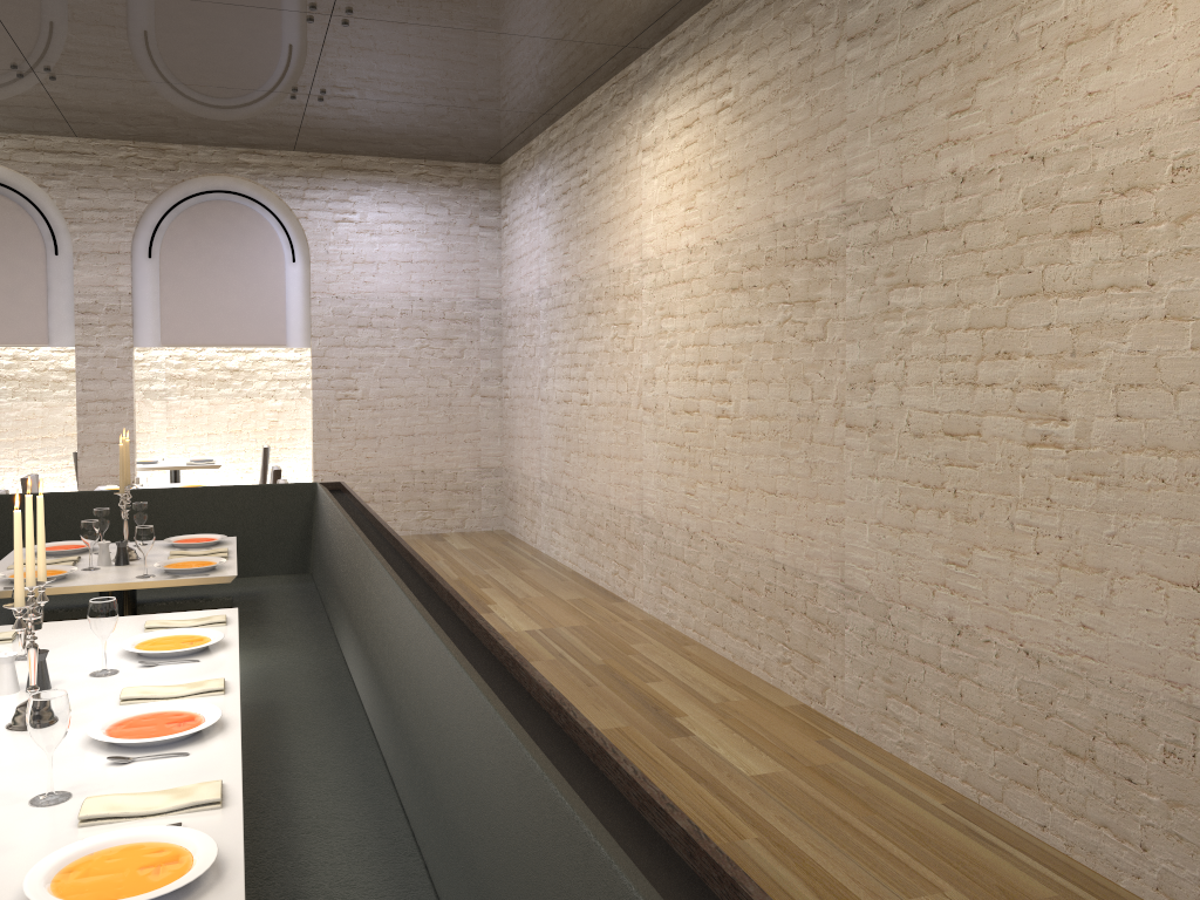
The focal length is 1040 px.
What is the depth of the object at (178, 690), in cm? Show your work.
Opposite edges: (120, 695), (224, 685)
True size ~ 30.1 cm
Size in pixels = sqrt((224 - 120)**2 + (695 - 685)**2) = 104 px
Distance = focal length * true size / size in pixels = 1040 * 30.1 / 104 = 301.0 cm
